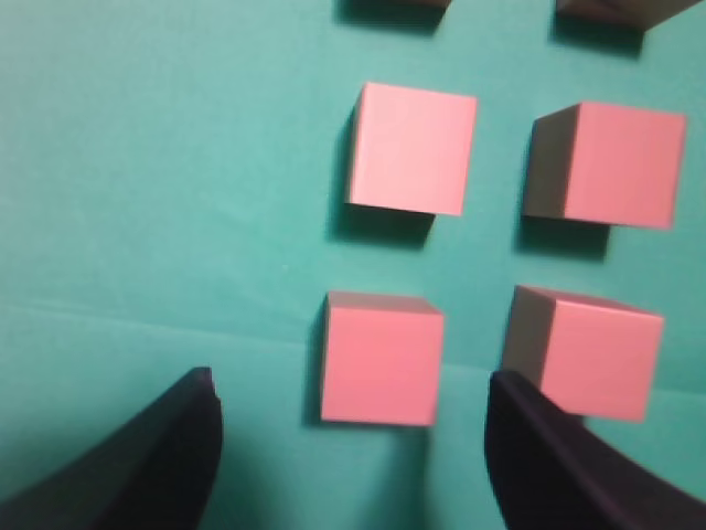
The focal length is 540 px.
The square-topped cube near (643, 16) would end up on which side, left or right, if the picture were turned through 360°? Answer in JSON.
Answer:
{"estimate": "right"}
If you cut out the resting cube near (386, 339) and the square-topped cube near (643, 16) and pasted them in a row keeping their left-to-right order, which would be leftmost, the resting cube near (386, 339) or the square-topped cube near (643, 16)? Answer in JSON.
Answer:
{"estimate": "the resting cube"}
